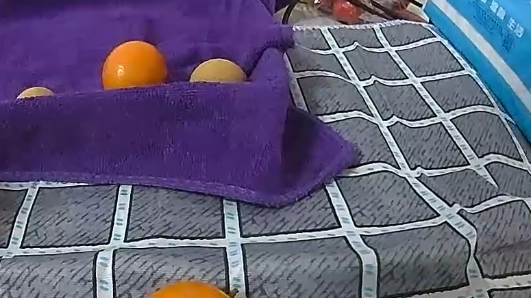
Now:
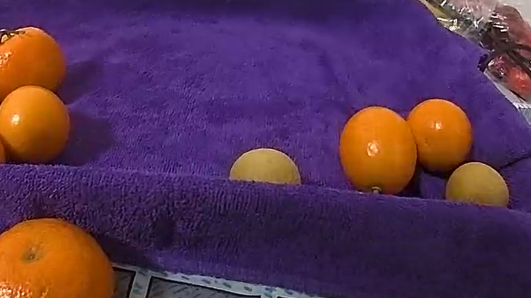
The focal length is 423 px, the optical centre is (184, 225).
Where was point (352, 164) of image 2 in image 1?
[108, 83]
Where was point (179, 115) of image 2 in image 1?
[3, 86]
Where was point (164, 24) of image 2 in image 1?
[16, 25]
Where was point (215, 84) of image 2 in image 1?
[37, 60]
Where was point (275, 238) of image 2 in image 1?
[18, 138]
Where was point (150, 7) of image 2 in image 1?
[6, 13]
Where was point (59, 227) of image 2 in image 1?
out of view
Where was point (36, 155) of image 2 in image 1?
out of view
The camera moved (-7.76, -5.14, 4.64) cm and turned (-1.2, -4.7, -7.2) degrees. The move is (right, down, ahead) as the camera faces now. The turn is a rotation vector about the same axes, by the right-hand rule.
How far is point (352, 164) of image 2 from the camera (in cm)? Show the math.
In image 1: (108, 83)
Lens distortion: too large to triangulate
Estimated depth ~ 15.2 cm
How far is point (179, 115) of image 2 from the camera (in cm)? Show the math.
In image 1: (3, 86)
Lens distortion: too large to triangulate
Estimated depth ~ 19.3 cm
